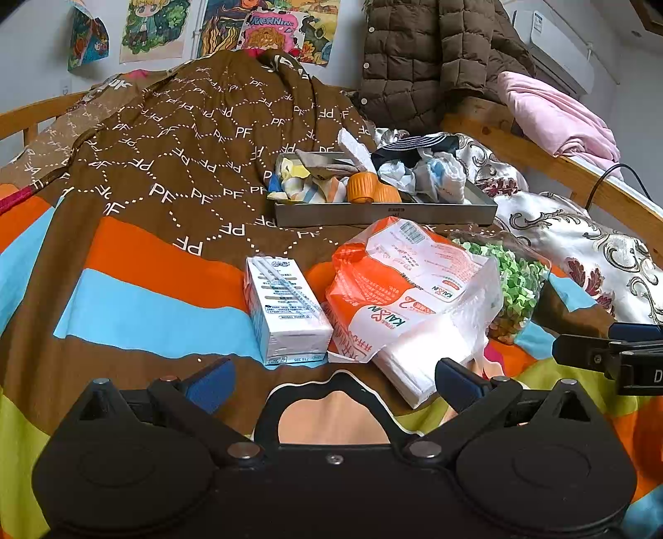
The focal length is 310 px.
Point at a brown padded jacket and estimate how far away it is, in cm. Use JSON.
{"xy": [435, 54], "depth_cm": 72.1}
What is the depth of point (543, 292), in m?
0.318
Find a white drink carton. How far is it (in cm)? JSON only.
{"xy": [286, 311], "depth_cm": 24.9}
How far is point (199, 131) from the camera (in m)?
0.468
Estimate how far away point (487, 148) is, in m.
0.644
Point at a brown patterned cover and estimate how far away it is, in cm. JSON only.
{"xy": [199, 157], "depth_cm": 43.6}
